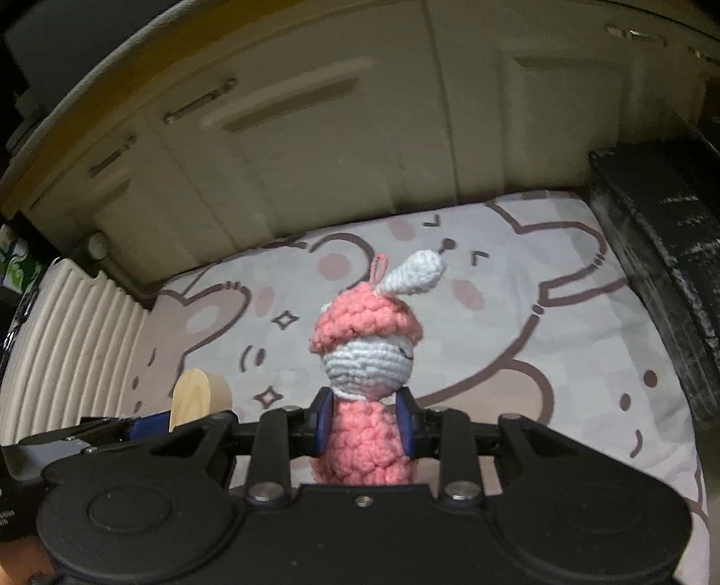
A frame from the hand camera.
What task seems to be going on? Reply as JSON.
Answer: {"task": "picking up or moving a crocheted doll with a gripper"}
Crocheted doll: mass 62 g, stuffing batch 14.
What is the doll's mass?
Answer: The doll's mass is 62 g.
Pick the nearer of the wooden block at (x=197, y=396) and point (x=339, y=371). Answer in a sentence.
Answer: That's point (x=339, y=371).
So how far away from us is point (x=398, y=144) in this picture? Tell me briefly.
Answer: Roughly 14.7 inches from the viewpoint.
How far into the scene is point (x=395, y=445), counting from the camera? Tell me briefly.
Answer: 4.9 inches.
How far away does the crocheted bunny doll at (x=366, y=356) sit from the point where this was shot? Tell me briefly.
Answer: Looks like 5.3 inches.
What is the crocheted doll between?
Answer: The crocheted doll is between the two jaws of the gripper.
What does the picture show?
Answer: A black gripper holds a pink and white crocheted doll above a pale cloth with cartoon drawings, with cream cabinets behind.
